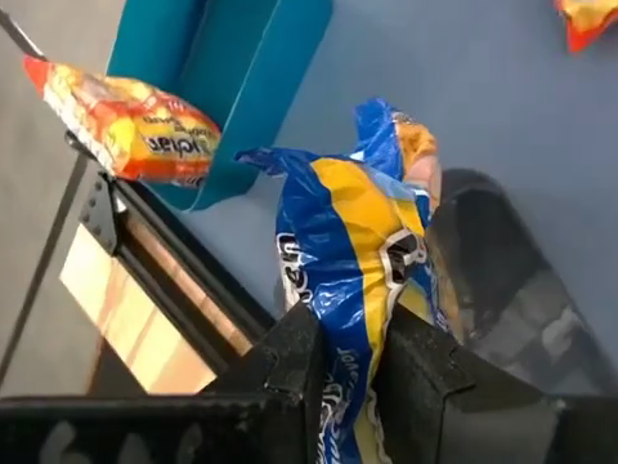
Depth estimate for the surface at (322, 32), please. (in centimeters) 28.6 centimeters
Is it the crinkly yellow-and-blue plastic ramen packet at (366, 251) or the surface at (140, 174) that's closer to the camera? The crinkly yellow-and-blue plastic ramen packet at (366, 251)
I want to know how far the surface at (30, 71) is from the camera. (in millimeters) 265 millimeters
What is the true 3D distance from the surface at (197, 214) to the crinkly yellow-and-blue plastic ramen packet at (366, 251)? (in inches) 12.0 inches
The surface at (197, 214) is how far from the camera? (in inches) 14.6 inches
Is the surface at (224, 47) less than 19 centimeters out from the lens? No
